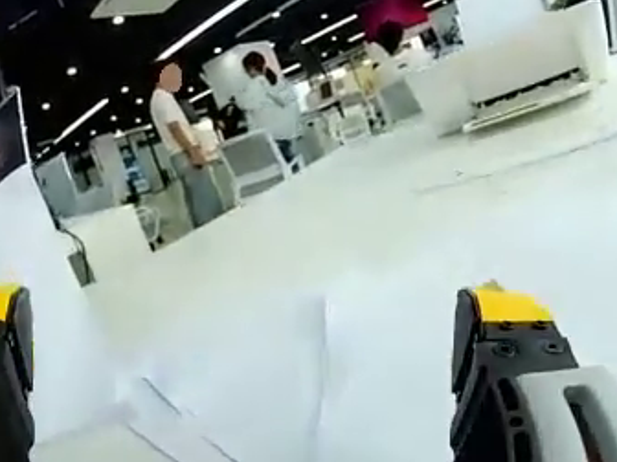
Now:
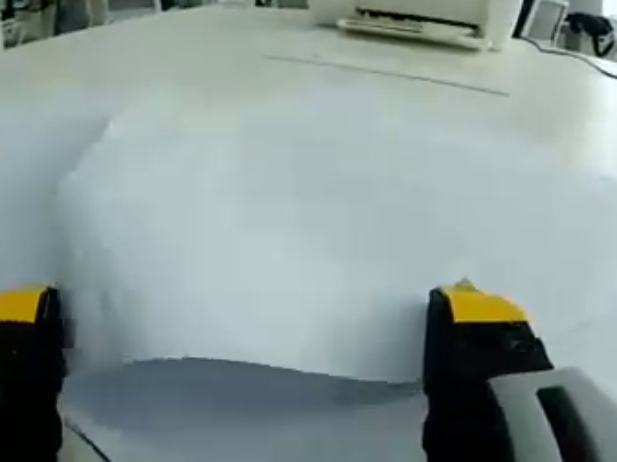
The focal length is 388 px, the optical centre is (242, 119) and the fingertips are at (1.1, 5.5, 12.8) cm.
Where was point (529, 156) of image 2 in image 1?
out of view
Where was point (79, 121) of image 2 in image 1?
[282, 311]
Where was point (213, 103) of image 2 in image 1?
[394, 261]
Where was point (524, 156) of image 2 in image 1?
out of view
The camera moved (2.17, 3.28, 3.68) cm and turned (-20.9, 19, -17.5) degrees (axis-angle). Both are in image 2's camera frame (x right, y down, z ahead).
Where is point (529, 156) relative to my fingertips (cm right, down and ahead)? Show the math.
Match in image 1: out of view, so can't triangulate
Depth by eye ≈ 20.6 cm
Right of the camera ≈ 19.3 cm
Down from the camera ≈ 2.5 cm
From the fingertips = (right, down, depth) - fingertips = (19.3, 2.5, 20.6) - (1.1, 5.5, 12.8) = (18.2, -3.0, 7.8) cm
If I closed now, would that point be between the fingertips? no
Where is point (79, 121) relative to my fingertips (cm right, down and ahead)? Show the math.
Match in image 1: (282, 311)
Lens distortion: too large to triangulate
Depth by eye ≈ 26.6 cm
Right of the camera ≈ -11.9 cm
Down from the camera ≈ 0.2 cm
From the fingertips = (right, down, depth) - fingertips = (-11.9, 0.2, 26.6) - (1.1, 5.5, 12.8) = (-13.0, -5.3, 13.8) cm
If I closed now, would that point be between the fingertips? no
